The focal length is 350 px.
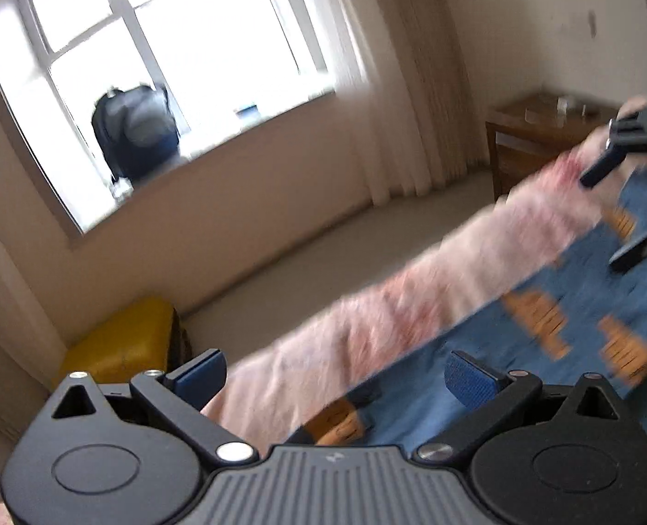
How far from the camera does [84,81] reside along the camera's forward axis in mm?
1396

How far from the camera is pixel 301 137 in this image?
1394mm

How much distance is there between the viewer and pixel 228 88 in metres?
1.77

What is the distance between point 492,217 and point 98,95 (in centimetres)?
206.3

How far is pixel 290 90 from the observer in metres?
1.60

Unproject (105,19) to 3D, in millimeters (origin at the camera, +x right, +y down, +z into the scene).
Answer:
(-1262, -1391, 1277)

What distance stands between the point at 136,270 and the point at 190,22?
4.679 feet

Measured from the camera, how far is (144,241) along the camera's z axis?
1.29m

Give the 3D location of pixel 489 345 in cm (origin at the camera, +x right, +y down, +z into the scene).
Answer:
(14.2, 7.1, 26.3)

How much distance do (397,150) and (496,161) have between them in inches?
20.58

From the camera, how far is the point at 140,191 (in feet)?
3.96

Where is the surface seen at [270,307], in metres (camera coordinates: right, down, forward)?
(-0.217, 0.187, 1.393)

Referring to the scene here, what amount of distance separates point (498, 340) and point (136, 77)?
2094 mm

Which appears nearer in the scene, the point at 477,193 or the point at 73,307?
the point at 73,307

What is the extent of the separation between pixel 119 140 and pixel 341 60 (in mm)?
963

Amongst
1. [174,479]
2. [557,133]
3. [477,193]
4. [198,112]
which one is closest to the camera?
[174,479]

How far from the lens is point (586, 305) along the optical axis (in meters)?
0.25

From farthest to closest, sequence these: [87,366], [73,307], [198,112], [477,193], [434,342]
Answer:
1. [198,112]
2. [477,193]
3. [73,307]
4. [87,366]
5. [434,342]

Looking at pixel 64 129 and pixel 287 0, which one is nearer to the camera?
pixel 64 129

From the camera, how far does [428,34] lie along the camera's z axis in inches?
46.60

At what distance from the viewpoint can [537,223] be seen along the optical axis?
0.35m

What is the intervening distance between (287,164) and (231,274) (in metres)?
0.55

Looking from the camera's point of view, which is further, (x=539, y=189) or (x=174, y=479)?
(x=539, y=189)
